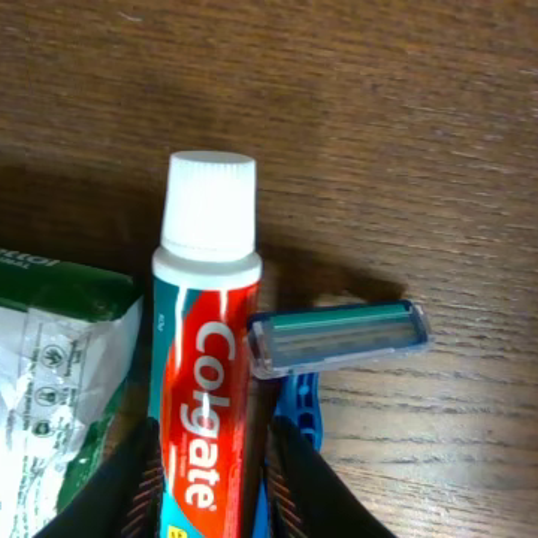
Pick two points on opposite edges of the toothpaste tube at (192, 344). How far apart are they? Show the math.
Actual size ~ 1.7 cm
Opposite edges: (154, 343), (242, 346)
Size in pixels = sqrt((242 - 154)**2 + (346 - 343)**2) = 88 px
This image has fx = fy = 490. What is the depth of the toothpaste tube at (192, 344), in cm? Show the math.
Depth = focal length * actual size / size in pixels = 490 * 1.7 / 88 = 9.5 cm
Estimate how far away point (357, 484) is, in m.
0.127
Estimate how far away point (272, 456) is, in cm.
8.3
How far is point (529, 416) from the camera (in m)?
0.119
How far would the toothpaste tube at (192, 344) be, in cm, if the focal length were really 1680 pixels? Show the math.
Depth = focal length * actual size / size in pixels = 1680 * 1.7 / 88 = 32.5 cm
